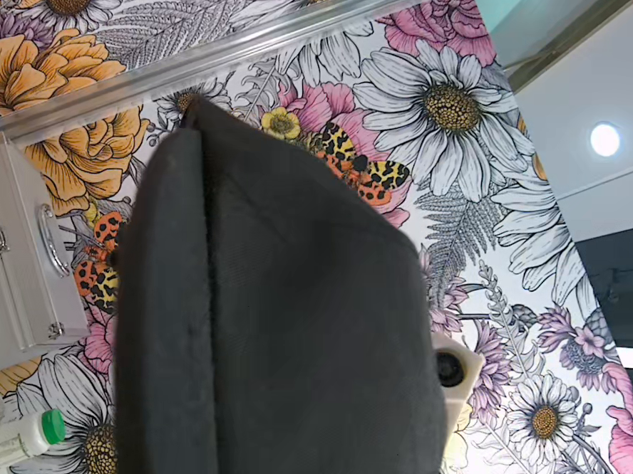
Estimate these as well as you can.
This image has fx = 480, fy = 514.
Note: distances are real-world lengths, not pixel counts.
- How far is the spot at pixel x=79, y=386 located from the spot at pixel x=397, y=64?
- Around 29 in
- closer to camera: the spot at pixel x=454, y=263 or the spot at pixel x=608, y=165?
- The spot at pixel x=454, y=263
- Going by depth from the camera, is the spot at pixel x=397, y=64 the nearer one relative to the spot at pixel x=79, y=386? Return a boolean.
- False
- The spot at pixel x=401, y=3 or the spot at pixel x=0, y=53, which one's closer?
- The spot at pixel x=0, y=53
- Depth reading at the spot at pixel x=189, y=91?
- Around 31 in
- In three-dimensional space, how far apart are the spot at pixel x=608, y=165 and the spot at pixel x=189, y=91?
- Around 77 in
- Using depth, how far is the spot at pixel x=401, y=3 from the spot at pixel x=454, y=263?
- Around 17 in
